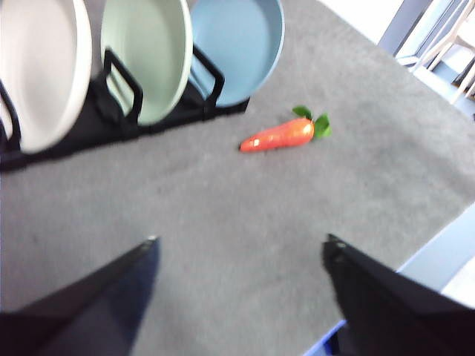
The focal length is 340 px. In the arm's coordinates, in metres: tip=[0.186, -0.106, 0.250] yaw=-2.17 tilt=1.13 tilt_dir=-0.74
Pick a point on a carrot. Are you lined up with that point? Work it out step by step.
Carrot: at (282, 135)
Where the gripper would land, going straight down: below the picture
Gap right in the picture ≈ 0.128 m
Gap up in the picture ≈ 0.365 m
Picture right, in the arm's axes = (cos(yaw), sin(yaw)) = (cos(-2.17), sin(-2.17)) = (-0.564, -0.826)
Picture up, in the arm's axes = (-sin(yaw), cos(yaw)) = (0.826, -0.564)
Move = gap right · picture right + gap up · picture up = 0.128 · (-0.564, -0.826) + 0.365 · (0.826, -0.564) = (0.229, -0.312) m
New position = tip + move = (0.186, -0.106) + (0.229, -0.312) = (0.415, -0.418) m
Distance to move = √(0.229² + (-0.312)²) = 0.387 m
Lined up (within 0.02 m)? 0.387 ≥ 0.02, so no
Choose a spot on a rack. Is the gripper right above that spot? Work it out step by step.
Rack: at (119, 111)
Where the gripper would land, going straight down: below the picture
Gap right in the picture ≈ -0.124 m
Gap up in the picture ≈ 0.344 m
Picture right, in the arm's axes = (cos(yaw), sin(yaw)) = (cos(-2.17), sin(-2.17)) = (-0.564, -0.826)
Picture up, in the arm's axes = (-sin(yaw), cos(yaw)) = (0.826, -0.564)
Move = gap right · picture right + gap up · picture up = -0.124 · (-0.564, -0.826) + 0.344 · (0.826, -0.564) = (0.354, -0.092) m
New position = tip + move = (0.186, -0.106) + (0.354, -0.092) = (0.540, -0.198) m
Distance to move = √(0.354² + (-0.092)²) = 0.366 m
Lined up (within 0.02 m)? 0.366 ≥ 0.02, so no
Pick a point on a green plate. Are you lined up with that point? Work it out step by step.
Green plate: at (147, 58)
Where the gripper would land, going straight down: below the picture
Gap right in the picture ≈ -0.099 m
Gap up in the picture ≈ 0.401 m
Picture right, in the arm's axes = (cos(yaw), sin(yaw)) = (cos(-2.17), sin(-2.17)) = (-0.564, -0.826)
Picture up, in the arm's axes = (-sin(yaw), cos(yaw)) = (0.826, -0.564)
Move = gap right · picture right + gap up · picture up = -0.099 · (-0.564, -0.826) + 0.401 · (0.826, -0.564) = (0.387, -0.144) m
New position = tip + move = (0.186, -0.106) + (0.387, -0.144) = (0.573, -0.250) m
Distance to move = √(0.387² + (-0.144)²) = 0.413 m
Lined up (within 0.02 m)? 0.413 ≥ 0.02, so no
